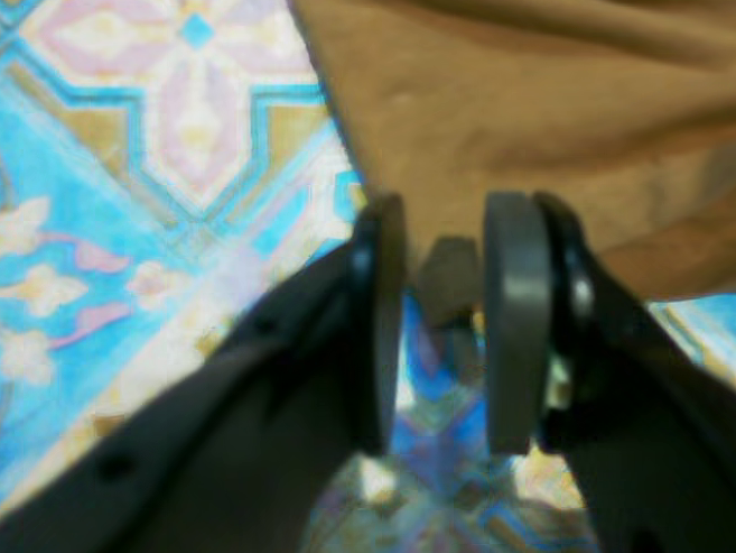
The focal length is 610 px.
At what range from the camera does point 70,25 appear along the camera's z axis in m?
0.175

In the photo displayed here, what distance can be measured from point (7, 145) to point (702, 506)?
0.184 metres

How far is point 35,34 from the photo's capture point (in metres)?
0.176

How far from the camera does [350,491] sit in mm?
177

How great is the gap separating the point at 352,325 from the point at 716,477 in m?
0.053

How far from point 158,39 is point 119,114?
23mm

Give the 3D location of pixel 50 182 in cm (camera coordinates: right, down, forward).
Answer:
(-8.3, -2.5, 17.7)

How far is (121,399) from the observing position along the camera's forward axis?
0.177m

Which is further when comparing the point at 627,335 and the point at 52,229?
the point at 52,229

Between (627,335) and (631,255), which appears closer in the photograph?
(627,335)

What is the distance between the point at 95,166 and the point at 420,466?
12.1 cm

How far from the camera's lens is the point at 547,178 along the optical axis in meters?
0.164

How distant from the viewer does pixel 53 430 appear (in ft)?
0.585

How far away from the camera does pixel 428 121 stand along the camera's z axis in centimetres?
16.7

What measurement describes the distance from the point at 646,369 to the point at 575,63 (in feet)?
0.386

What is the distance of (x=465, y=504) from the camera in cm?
17.5

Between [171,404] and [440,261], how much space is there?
3.81 inches

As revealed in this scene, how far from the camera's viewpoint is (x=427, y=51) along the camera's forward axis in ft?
0.547

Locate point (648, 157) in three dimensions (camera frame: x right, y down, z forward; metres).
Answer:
(0.078, -0.033, 0.159)

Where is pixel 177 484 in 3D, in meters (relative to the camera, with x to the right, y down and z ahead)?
(-0.018, 0.020, 0.064)

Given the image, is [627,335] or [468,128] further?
[468,128]
